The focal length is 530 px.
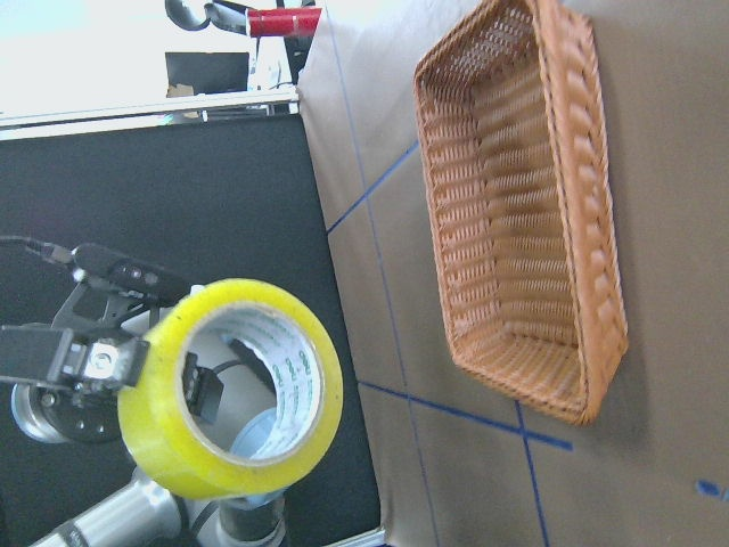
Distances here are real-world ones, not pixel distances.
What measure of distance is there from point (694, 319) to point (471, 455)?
430 millimetres

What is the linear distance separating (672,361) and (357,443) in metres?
0.971

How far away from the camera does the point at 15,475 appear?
3.684 ft

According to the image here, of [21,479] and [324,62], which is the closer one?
[324,62]

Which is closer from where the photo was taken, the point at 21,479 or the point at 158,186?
the point at 21,479

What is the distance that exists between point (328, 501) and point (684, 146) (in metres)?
1.148

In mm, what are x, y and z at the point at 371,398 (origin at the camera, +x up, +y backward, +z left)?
(-268, -1117, -13)

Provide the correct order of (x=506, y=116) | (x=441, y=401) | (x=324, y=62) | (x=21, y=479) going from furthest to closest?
(x=21, y=479), (x=324, y=62), (x=441, y=401), (x=506, y=116)

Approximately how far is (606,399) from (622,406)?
0.061 feet

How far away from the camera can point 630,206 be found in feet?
1.312

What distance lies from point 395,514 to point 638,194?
90.4cm

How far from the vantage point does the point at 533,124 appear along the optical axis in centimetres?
47.6

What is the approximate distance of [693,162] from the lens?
346mm

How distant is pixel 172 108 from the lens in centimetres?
129.7

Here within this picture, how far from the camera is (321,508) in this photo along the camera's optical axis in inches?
49.49

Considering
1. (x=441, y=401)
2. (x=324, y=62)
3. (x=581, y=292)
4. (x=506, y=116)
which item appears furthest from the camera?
(x=324, y=62)

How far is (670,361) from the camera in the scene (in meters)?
0.389

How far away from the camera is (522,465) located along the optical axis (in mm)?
606

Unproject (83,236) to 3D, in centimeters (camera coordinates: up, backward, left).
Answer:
(8.5, -127.2, 68.2)

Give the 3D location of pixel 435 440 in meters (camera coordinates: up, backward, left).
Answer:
(-0.266, -0.830, -0.110)

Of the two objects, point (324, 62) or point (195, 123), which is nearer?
point (324, 62)

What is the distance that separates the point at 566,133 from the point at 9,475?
128.7 cm

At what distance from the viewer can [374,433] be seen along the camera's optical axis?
1140 millimetres
